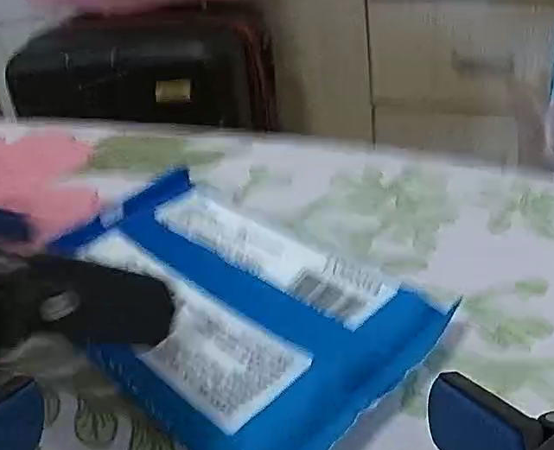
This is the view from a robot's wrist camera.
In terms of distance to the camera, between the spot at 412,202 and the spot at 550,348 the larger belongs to the spot at 412,202.
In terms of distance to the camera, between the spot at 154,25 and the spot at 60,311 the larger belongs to the spot at 154,25.
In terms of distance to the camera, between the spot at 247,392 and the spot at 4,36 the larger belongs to the spot at 4,36.
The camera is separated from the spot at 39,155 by 30 cm.
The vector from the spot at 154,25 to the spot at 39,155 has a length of 58 cm.
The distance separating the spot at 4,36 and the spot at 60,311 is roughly 110 cm.
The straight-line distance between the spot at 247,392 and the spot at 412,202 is 12 cm.
